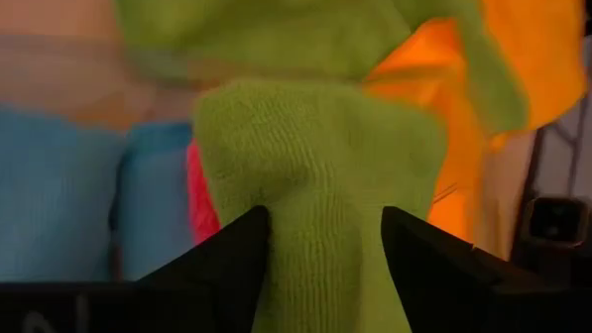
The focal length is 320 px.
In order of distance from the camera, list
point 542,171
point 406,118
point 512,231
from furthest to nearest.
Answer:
point 542,171, point 512,231, point 406,118

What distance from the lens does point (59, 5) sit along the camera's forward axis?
15.7 cm

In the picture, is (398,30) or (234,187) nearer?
(234,187)

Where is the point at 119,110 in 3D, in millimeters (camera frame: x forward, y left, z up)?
(165, 91, 29)

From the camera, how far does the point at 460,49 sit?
23.8cm

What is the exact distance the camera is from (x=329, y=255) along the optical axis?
0.307 feet

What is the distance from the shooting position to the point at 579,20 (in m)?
0.364

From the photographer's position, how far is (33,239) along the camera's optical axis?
10.7 cm

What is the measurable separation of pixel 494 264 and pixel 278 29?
0.174m

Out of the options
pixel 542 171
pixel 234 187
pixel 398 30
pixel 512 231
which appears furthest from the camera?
pixel 542 171

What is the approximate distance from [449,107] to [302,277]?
18.6 cm

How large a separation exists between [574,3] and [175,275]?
0.499m

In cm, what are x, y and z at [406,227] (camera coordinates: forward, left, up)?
(8.6, -3.0, -1.7)

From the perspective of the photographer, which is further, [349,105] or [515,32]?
[515,32]

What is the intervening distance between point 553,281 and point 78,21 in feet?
1.292

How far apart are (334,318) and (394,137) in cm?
6.6

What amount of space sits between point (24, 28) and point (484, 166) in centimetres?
33.6

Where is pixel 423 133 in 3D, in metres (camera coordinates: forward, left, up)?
(0.127, -0.051, 0.013)

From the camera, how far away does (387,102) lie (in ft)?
0.408

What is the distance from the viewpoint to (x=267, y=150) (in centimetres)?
9.7

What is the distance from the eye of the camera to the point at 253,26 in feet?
0.617

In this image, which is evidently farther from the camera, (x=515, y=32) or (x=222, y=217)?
(x=515, y=32)

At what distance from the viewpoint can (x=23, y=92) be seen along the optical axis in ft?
0.488
